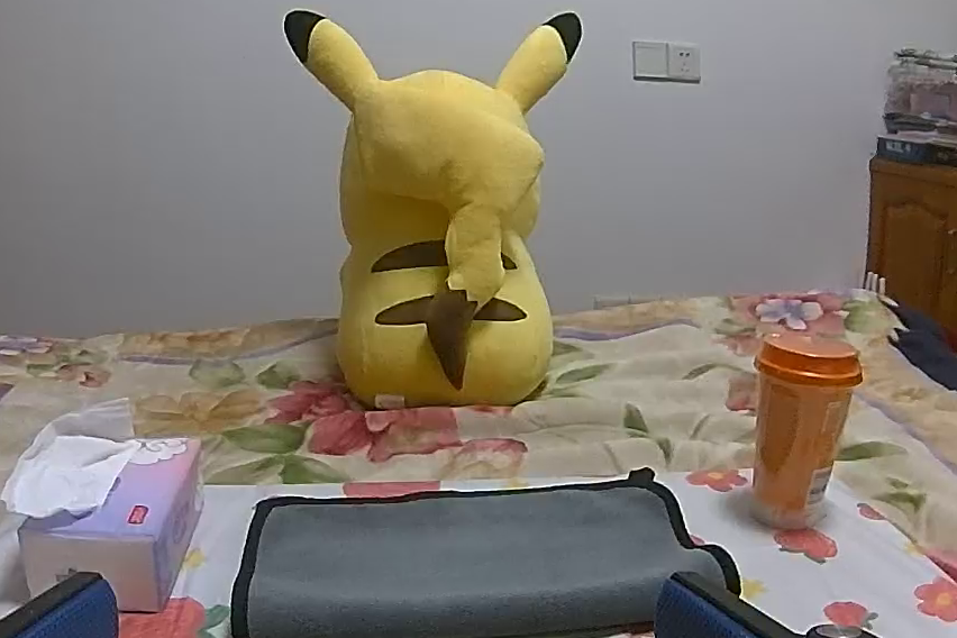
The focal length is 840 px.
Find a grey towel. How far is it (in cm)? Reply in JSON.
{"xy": [463, 565], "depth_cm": 51.6}
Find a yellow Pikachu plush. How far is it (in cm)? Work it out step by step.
Pixel: (441, 282)
Edges: (429, 406), (432, 70)
Span in pixels = sqrt((432 - 429)**2 + (406 - 70)**2) = 336 px
True span ~ 35.3 cm
Distance from the camera = focal length * true span / span in pixels = 840 * 35.3 / 336 = 88.2 cm
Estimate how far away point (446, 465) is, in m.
0.744
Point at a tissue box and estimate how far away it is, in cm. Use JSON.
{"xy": [116, 526], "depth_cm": 47.4}
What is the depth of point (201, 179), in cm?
178.5
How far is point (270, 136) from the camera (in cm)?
176.7
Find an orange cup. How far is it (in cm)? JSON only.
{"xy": [800, 428], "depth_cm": 54.4}
